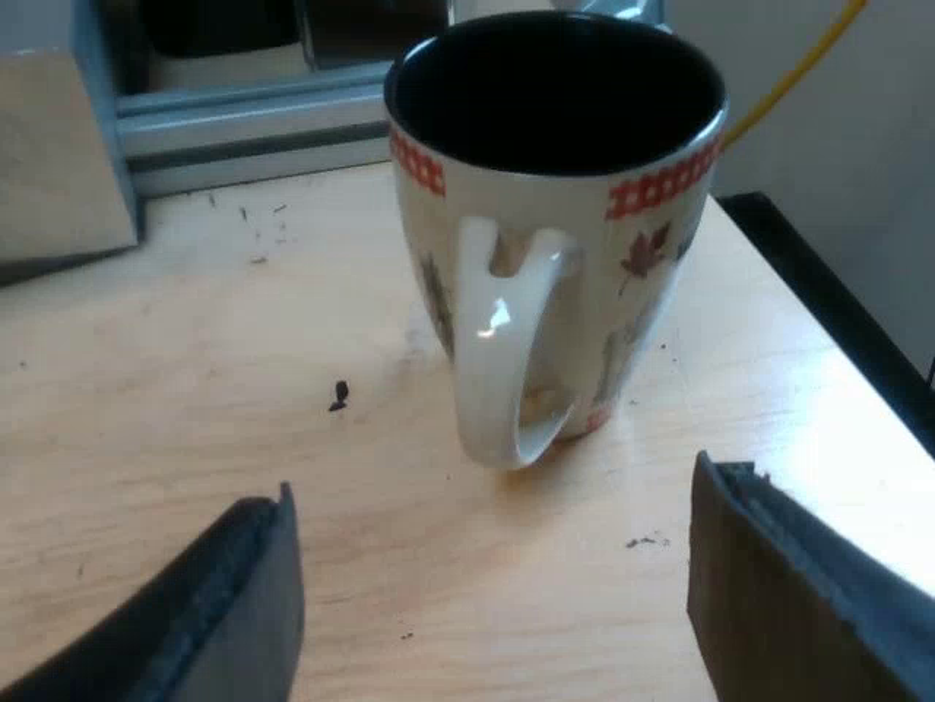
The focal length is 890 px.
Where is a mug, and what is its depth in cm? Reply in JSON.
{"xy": [555, 220], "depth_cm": 19.2}
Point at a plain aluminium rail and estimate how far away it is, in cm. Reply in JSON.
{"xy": [249, 125], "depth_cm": 35.2}
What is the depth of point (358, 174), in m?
0.375
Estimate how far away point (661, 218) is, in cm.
20.1
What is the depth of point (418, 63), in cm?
22.8
